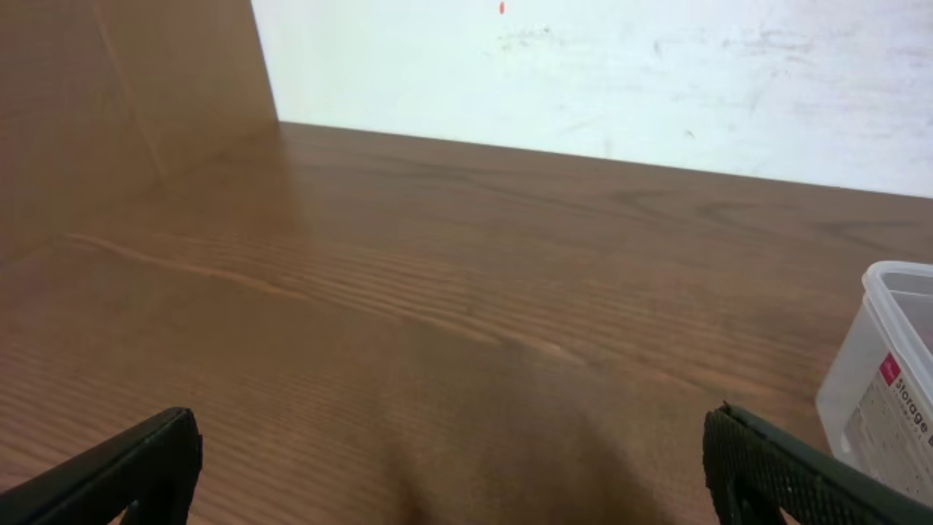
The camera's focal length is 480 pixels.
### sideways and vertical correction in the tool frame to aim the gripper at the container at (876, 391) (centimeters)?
19.5 centimeters to the right and 8.1 centimeters down.

